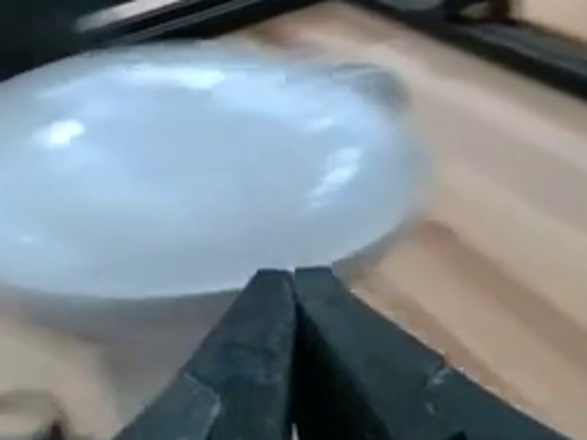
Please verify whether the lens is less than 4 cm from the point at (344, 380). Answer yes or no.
No.
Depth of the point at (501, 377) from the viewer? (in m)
About 0.306 m.
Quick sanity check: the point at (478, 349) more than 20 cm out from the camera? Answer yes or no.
Yes.
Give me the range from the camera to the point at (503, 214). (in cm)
About 39.2 cm.
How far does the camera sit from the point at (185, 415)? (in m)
About 0.066 m.
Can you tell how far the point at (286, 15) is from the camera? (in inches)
About 26.9 in.
